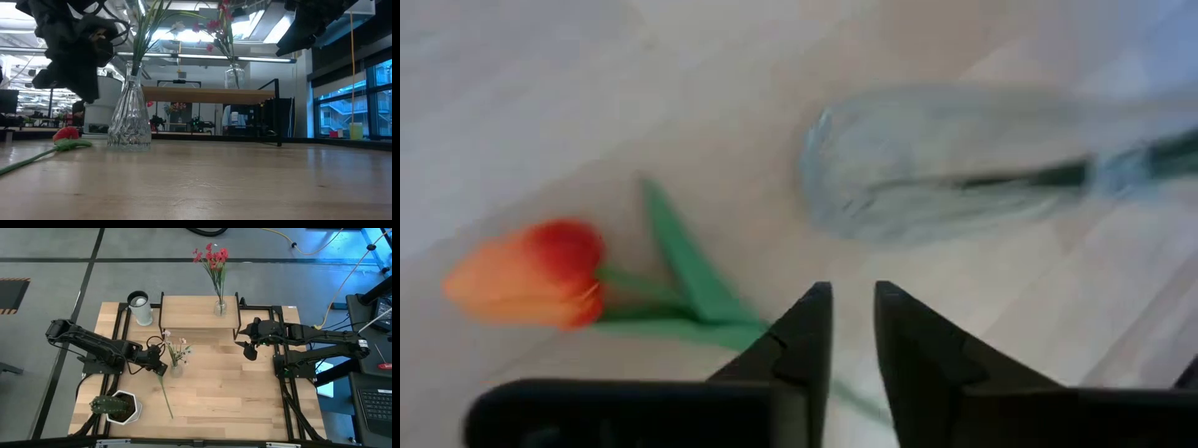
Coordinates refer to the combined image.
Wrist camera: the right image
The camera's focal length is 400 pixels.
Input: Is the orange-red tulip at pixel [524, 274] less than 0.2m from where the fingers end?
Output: Yes
